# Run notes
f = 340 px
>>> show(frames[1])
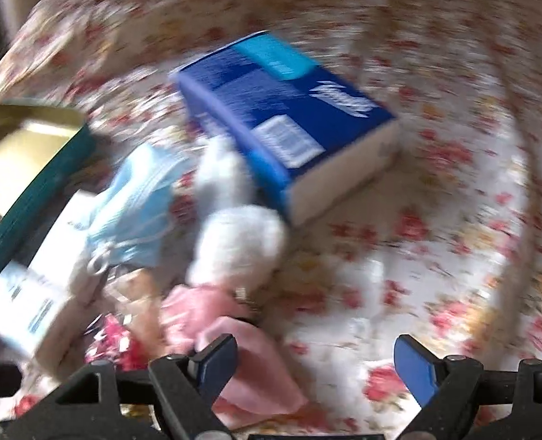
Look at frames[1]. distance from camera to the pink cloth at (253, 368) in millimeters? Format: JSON {"value_mm": 153}
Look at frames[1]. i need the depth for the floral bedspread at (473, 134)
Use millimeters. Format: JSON {"value_mm": 290}
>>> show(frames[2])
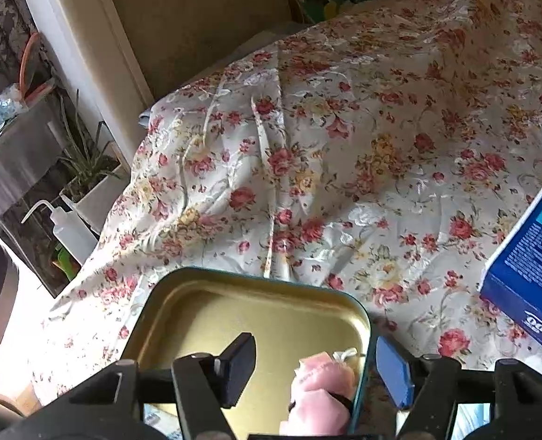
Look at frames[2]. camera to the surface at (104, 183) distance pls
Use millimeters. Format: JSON {"value_mm": 581}
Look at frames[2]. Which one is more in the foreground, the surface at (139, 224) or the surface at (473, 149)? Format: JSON {"value": "surface at (473, 149)"}
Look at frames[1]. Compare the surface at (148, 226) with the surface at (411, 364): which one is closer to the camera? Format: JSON {"value": "surface at (411, 364)"}
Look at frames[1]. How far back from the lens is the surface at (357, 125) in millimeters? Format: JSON {"value_mm": 208}
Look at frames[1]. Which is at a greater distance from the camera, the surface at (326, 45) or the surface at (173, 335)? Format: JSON {"value": "surface at (326, 45)"}
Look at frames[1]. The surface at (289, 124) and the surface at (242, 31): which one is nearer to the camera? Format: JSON {"value": "surface at (289, 124)"}
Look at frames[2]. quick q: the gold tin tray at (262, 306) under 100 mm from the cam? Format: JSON {"value": false}
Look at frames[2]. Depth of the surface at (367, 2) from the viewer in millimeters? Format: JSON {"value_mm": 564}
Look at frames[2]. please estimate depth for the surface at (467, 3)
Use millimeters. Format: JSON {"value_mm": 426}
